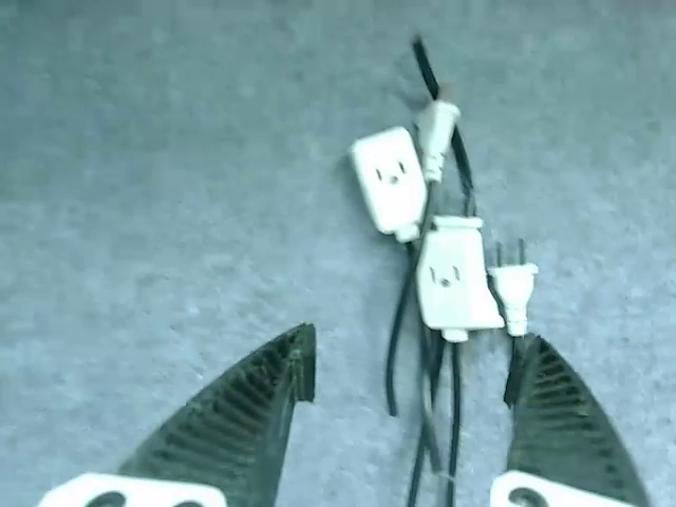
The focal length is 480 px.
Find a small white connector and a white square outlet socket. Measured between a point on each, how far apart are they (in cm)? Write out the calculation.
Small white connector: at (435, 120), depth ≈ 23.9 cm
White square outlet socket: at (388, 183), depth ≈ 23.5 cm
Gap across the image ≈ 4.0 cm
Depth gap = 23.9 - 23.5 = 0.4 cm
Total distance = √(gap across the image² + depth gap²) = √(4.0² + 0.4²) = 4.0 cm
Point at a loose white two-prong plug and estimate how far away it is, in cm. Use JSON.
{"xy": [517, 290], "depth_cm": 24.7}
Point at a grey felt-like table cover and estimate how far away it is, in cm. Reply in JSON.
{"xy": [160, 158], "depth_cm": 24.7}
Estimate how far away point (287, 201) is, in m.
0.25
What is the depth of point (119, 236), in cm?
24.5
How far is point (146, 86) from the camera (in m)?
0.25
